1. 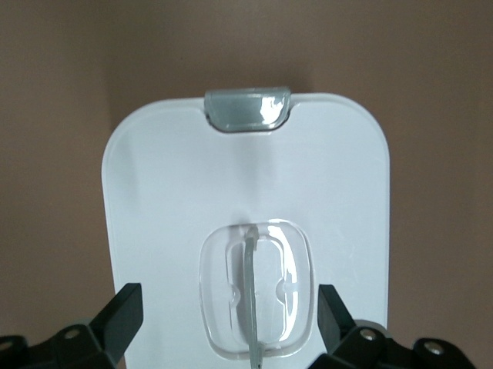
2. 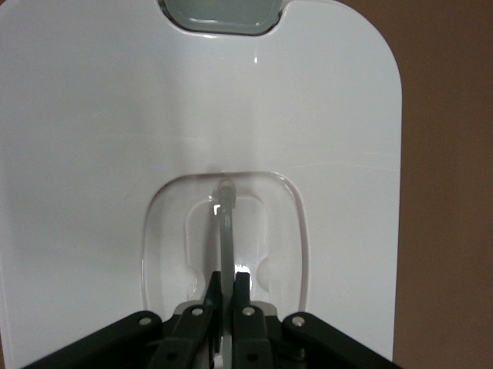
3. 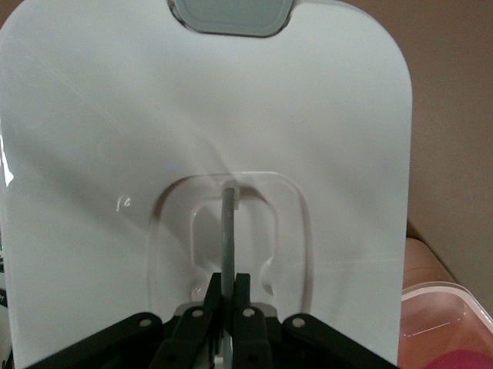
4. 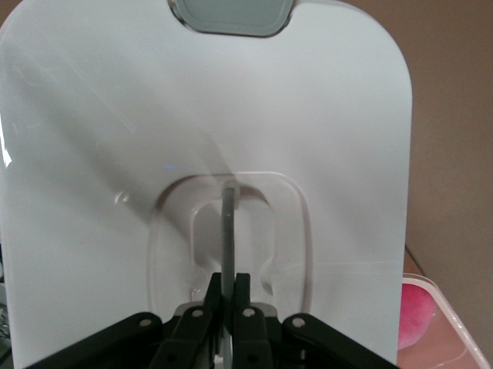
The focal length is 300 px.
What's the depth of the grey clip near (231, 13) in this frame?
6.1 inches, roughly.
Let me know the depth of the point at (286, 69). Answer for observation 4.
Roughly 6.6 inches.
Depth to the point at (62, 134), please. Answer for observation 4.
6.0 inches.
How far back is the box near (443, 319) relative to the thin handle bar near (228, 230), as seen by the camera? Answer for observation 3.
It's 11.0 inches farther away.
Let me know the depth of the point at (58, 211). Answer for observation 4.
6.2 inches from the camera.
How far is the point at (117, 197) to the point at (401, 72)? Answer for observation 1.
They're about 14.7 inches apart.
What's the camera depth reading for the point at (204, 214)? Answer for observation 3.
The point at (204, 214) sits about 6.6 inches away.
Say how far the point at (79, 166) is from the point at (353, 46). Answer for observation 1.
14.9 inches
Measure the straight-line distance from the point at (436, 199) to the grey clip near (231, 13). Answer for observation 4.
About 19.2 inches apart.
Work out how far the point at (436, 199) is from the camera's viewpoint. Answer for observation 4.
Maybe 19.7 inches.
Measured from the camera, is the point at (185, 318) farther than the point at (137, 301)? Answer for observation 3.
no
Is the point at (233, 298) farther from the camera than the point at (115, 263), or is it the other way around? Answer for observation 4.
Looks like the point at (115, 263).
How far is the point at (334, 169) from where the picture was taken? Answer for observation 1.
Roughly 9.6 inches.
